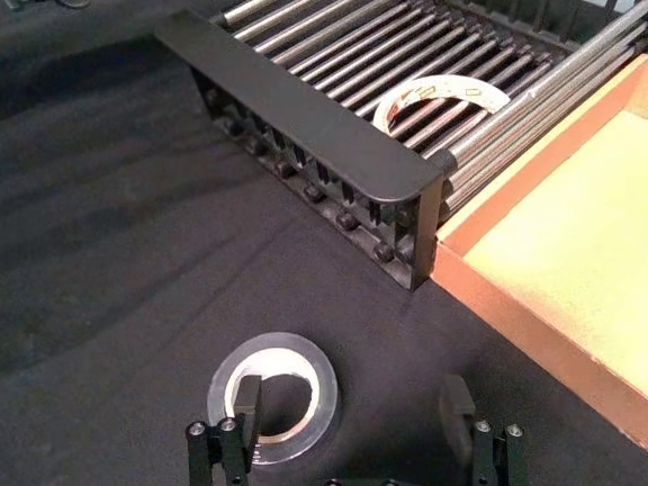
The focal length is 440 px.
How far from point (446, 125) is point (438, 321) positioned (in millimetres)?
146

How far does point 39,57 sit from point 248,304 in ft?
1.321

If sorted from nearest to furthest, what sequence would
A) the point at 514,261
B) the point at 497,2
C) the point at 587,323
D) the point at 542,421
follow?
the point at 542,421
the point at 587,323
the point at 514,261
the point at 497,2

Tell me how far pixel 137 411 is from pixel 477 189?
0.210 metres

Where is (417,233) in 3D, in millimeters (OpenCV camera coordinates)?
(42, -4, 196)

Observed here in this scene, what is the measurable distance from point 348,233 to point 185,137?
170 millimetres

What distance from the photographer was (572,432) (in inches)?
7.42

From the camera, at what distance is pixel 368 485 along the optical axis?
118 millimetres

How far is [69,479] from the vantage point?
0.211 m

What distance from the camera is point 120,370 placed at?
242 millimetres

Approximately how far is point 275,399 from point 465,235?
0.129m

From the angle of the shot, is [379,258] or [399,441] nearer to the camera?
[399,441]

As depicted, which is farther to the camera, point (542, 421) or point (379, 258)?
point (379, 258)

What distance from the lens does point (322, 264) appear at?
0.858ft

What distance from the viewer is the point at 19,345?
262mm

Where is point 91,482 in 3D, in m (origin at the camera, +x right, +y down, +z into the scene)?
(-0.111, 0.114, 0.209)

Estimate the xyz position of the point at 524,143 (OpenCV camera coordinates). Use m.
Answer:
(0.106, -0.053, 0.232)

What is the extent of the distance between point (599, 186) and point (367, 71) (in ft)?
0.602

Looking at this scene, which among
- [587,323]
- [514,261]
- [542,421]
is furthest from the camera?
[514,261]

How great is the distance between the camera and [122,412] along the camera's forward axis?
0.227m

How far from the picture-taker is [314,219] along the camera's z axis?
282 mm

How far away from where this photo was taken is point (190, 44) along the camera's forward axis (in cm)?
26.2

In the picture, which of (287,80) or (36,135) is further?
(36,135)
